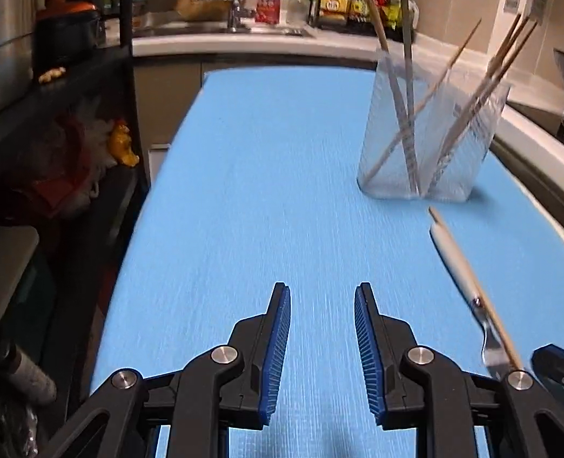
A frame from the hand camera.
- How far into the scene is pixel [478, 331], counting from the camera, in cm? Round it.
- 21 cm
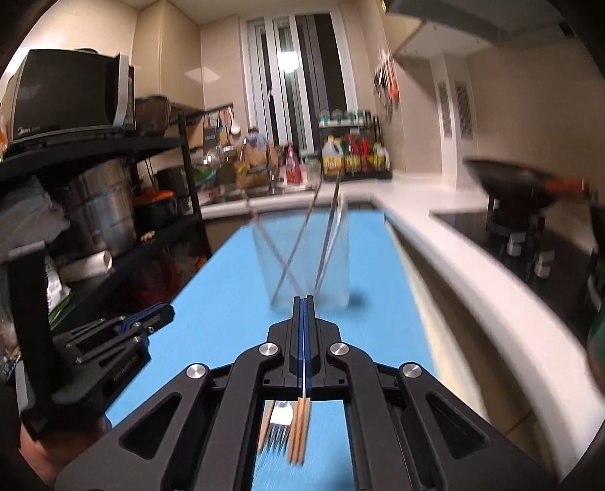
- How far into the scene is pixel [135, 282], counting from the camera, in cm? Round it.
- 71 cm
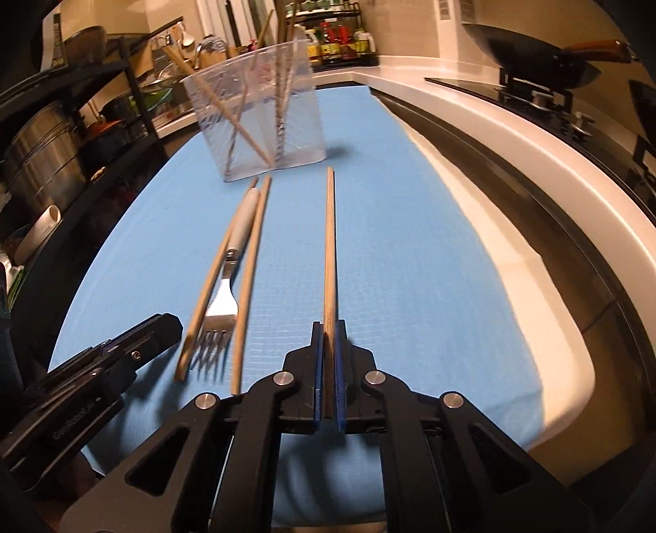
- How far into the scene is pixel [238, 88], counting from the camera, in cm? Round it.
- 21 cm
